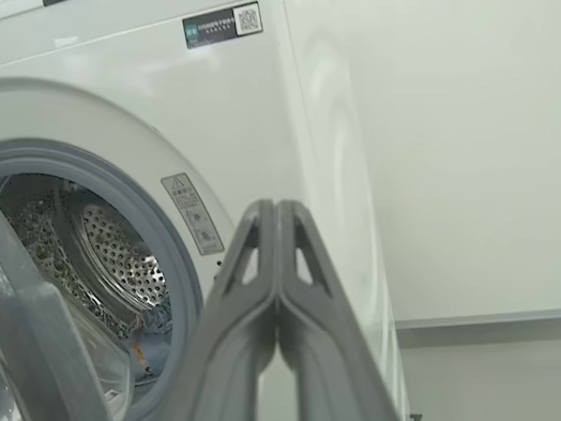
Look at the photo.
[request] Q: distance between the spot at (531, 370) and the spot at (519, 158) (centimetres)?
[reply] Approx. 41.2 centimetres.
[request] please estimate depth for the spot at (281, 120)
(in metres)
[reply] Approx. 0.406 metres.
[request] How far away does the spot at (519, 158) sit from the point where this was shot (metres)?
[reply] Approx. 0.998 metres.
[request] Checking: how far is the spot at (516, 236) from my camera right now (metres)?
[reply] Approx. 1.043 metres.
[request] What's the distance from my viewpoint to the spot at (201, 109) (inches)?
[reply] Approx. 16.3 inches.
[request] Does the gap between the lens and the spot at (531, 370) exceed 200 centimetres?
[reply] No.
